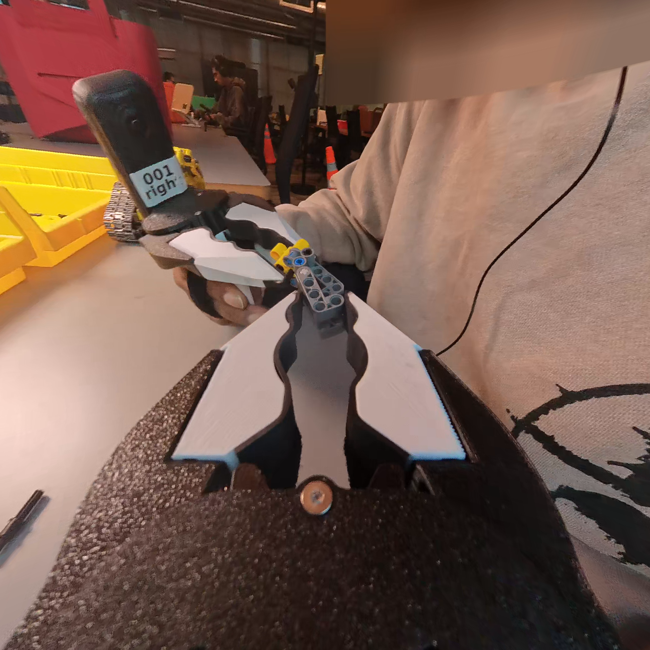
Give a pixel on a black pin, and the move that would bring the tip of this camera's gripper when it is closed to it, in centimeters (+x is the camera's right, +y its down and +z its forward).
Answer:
(21,520), offset (-16.7, 12.2, -0.3)

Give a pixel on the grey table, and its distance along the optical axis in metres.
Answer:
[88, 334], 0.272 metres

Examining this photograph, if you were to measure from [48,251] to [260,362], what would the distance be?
17.04 inches

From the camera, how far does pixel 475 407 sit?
0.07 metres

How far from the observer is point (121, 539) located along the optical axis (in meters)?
0.05

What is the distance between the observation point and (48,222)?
0.46 meters

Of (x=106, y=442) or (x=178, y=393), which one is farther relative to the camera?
(x=106, y=442)

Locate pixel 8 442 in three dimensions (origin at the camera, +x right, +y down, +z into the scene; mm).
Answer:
(-214, 79, 185)

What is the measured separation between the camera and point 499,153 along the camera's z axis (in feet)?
0.56

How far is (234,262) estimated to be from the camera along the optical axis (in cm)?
16.3

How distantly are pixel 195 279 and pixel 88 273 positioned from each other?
26.8 centimetres

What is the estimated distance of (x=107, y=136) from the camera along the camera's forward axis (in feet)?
0.59

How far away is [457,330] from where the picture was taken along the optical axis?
0.644 feet

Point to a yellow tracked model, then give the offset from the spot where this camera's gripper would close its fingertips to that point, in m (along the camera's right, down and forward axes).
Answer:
[119,218], offset (-0.312, -0.148, 0.262)

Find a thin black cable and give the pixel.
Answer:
(527,228)

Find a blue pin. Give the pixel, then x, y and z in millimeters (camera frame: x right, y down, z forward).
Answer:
(299, 261), at (-14, -34, 147)

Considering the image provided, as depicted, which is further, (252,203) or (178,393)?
(252,203)

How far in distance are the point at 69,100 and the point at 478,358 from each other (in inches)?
42.60

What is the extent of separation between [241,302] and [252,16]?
21.915 ft

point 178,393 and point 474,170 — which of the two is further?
point 474,170

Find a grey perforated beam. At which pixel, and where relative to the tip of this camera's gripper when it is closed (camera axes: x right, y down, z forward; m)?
(313,294), offset (-0.005, 0.000, -0.020)

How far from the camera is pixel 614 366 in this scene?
4.56 inches

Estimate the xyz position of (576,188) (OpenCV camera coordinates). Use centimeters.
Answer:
(12.2, -6.6, 13.2)
